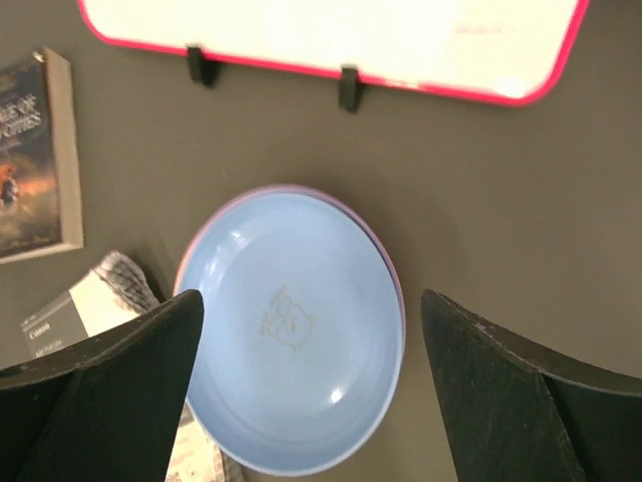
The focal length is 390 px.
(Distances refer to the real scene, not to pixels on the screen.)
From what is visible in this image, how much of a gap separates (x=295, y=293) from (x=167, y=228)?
15.2cm

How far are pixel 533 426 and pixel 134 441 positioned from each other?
87 mm

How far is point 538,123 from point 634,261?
11.7cm

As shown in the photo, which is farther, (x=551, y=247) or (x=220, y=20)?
(x=220, y=20)

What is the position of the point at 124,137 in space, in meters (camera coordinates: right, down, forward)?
(-0.203, -0.111, 0.404)

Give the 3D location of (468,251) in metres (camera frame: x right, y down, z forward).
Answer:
(0.112, 0.005, 0.298)

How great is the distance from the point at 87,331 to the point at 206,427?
0.175m

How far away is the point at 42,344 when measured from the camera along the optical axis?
0.411 meters

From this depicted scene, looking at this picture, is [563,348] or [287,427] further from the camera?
[287,427]

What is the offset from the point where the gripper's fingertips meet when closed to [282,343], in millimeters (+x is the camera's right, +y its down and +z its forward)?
(-28, 62, 176)

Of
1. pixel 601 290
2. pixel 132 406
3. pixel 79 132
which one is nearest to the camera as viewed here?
pixel 132 406

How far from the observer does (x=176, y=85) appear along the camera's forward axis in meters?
0.387

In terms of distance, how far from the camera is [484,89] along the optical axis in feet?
0.890

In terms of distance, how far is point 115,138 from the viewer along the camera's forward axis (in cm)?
40.7

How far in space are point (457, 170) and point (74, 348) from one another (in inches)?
11.07

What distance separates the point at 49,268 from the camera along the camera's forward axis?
426 mm

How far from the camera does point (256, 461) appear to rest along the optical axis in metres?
0.288

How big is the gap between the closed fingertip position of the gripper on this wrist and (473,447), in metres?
0.073

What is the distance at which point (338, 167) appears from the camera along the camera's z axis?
0.332 metres

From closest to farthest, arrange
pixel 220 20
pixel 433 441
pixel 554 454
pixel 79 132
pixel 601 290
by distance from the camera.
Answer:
pixel 554 454, pixel 601 290, pixel 433 441, pixel 220 20, pixel 79 132

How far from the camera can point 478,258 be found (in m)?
0.296

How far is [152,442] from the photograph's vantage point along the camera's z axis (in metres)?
0.103

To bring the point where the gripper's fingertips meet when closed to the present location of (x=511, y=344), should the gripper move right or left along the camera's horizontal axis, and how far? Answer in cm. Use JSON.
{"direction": "right", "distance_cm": 4.8}

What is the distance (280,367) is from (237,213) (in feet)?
0.430

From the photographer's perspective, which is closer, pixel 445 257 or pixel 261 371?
pixel 445 257

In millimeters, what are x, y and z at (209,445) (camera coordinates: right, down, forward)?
(-98, 177, 343)

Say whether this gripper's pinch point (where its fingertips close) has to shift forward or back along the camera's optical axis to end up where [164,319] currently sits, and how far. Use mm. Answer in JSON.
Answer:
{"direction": "back", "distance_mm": 39}
